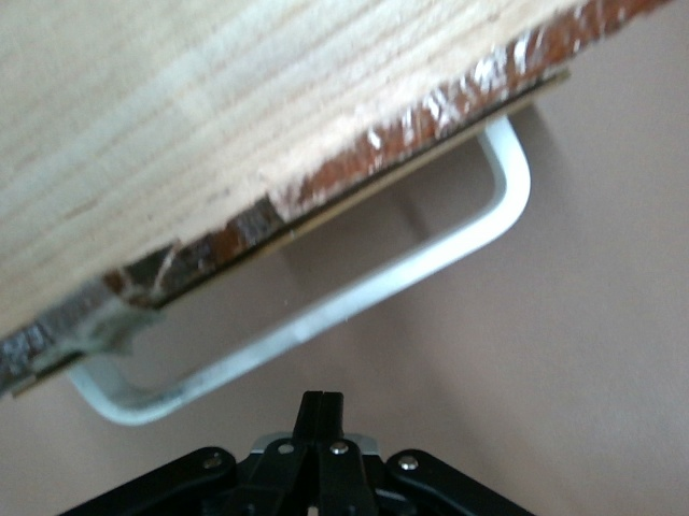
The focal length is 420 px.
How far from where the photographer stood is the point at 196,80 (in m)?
0.16

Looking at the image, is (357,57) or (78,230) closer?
(357,57)

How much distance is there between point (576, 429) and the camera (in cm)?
27.2

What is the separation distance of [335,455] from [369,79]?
0.12m

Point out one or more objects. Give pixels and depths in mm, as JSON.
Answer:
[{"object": "white bar handle", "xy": [355, 296], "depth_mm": 140}]

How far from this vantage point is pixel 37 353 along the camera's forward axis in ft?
0.37

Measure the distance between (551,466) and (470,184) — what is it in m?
0.20

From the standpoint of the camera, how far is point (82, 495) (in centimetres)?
32.3

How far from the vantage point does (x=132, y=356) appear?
30.0 centimetres

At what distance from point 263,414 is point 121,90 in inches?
8.76

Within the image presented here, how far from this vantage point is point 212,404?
0.979 ft

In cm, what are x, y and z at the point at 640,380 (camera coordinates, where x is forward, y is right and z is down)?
(26.2, 18.5, 7.5)

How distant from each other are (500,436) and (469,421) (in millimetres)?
22

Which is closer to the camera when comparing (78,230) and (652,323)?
(78,230)

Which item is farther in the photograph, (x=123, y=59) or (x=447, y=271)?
(x=447, y=271)

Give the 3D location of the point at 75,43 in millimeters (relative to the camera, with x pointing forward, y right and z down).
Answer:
(159, -105, -85)

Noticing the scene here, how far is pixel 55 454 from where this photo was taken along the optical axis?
0.32m

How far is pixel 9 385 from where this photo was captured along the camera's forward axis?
119mm
